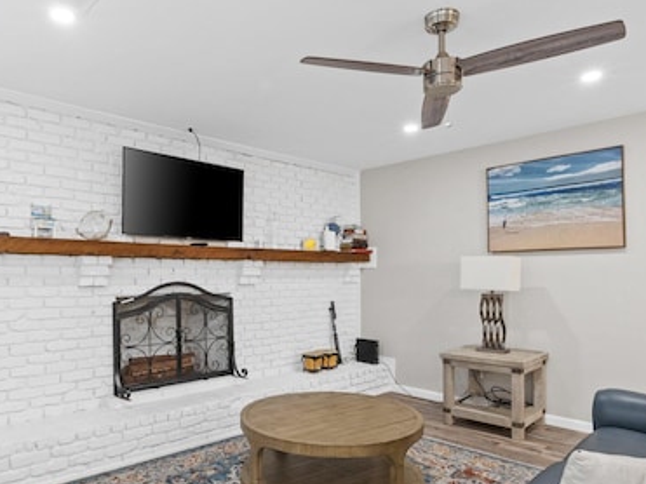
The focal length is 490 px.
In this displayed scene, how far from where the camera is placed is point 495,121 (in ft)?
12.7

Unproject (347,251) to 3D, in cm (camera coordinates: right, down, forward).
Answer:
(23, 11, 505)

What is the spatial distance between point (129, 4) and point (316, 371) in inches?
132

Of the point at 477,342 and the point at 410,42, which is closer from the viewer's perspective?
the point at 410,42

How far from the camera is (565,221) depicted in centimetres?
405

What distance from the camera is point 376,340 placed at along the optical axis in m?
5.16

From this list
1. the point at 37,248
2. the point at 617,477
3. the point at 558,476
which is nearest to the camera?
the point at 617,477

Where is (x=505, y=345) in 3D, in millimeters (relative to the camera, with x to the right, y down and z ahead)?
(1548, 903, 4302)

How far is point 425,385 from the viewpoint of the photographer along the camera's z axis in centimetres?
477

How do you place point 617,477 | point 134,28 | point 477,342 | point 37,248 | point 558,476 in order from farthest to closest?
1. point 477,342
2. point 37,248
3. point 134,28
4. point 558,476
5. point 617,477

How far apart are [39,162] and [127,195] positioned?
0.60 metres

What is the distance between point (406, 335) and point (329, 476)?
242 cm

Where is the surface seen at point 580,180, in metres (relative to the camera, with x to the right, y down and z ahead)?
(1.95, -0.45, 3.99)

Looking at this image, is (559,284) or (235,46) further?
(559,284)

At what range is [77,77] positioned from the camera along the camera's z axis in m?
2.87

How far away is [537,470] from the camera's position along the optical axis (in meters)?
3.04

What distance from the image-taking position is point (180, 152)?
3.95 m

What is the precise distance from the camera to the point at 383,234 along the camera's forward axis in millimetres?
5221

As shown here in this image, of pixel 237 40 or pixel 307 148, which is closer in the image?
pixel 237 40

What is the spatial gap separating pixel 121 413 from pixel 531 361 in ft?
9.84

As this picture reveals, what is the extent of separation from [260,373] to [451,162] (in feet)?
8.58

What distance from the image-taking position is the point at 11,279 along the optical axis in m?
2.93

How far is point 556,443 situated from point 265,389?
2.17 metres
